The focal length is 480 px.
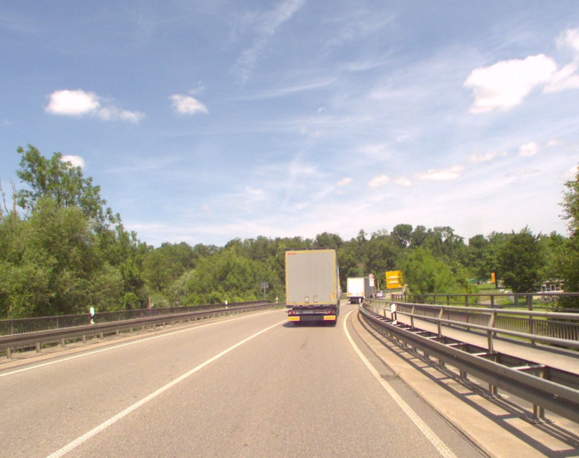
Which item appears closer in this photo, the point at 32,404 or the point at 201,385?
the point at 32,404

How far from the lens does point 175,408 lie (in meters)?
6.46

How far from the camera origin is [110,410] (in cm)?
630

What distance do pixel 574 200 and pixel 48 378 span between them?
18.3 m

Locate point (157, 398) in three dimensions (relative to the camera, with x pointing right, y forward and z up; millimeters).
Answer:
(-2058, 7080, -2589)

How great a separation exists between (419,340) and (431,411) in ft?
11.0

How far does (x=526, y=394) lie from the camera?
4.73 m

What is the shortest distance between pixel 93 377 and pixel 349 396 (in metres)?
5.22

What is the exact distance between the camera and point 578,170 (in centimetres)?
1849

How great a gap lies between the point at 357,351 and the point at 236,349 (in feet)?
11.9

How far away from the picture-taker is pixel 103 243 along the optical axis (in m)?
29.0

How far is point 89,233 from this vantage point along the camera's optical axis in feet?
84.1

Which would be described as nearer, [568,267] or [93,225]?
[568,267]

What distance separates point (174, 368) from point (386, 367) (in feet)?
15.3

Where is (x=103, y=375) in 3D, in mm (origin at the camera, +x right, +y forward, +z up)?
(-3832, 9417, -2958)

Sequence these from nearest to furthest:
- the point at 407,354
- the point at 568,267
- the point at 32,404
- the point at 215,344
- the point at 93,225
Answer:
the point at 32,404 < the point at 407,354 < the point at 215,344 < the point at 568,267 < the point at 93,225

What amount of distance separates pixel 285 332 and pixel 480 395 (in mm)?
14317

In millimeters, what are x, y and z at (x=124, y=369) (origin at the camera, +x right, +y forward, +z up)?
(-3649, 10129, -3043)

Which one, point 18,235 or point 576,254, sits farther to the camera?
point 18,235

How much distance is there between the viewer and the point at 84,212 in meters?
29.5

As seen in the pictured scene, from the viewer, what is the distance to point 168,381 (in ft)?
28.1

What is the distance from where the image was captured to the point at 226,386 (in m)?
8.07

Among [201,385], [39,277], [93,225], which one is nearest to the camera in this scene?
[201,385]
